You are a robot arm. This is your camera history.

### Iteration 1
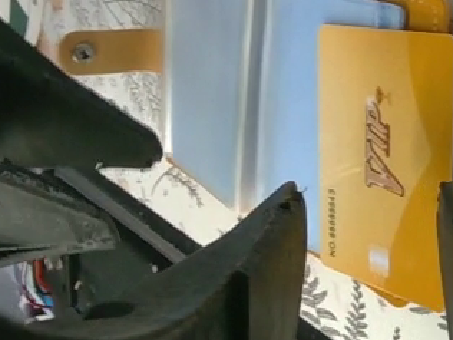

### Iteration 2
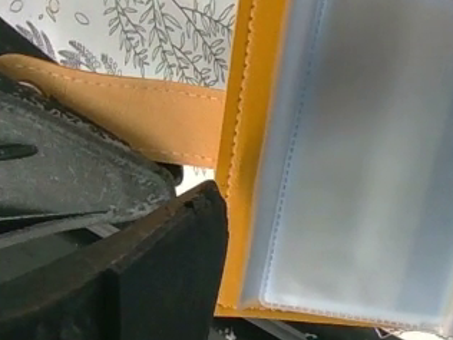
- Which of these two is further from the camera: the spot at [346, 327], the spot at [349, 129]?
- The spot at [346, 327].
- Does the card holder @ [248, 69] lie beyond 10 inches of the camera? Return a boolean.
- False
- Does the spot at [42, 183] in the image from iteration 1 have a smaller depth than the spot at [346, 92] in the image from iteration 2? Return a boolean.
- False
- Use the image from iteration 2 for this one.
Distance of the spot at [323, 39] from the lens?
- ~5.9 inches.
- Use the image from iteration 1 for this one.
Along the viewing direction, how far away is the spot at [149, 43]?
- ~11.9 inches.
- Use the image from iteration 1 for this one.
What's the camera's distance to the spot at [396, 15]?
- ~6.8 inches.
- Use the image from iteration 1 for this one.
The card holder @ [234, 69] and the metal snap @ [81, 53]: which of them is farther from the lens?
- The metal snap.
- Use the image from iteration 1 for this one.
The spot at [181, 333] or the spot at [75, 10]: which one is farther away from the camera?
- The spot at [75, 10].
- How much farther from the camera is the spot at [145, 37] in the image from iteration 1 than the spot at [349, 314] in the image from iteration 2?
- 4.8 inches.
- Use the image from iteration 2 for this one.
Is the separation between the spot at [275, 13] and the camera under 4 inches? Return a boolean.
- False
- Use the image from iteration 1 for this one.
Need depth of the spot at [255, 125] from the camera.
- ~9.7 inches.
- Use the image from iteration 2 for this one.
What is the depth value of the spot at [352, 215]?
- ~6.5 inches.
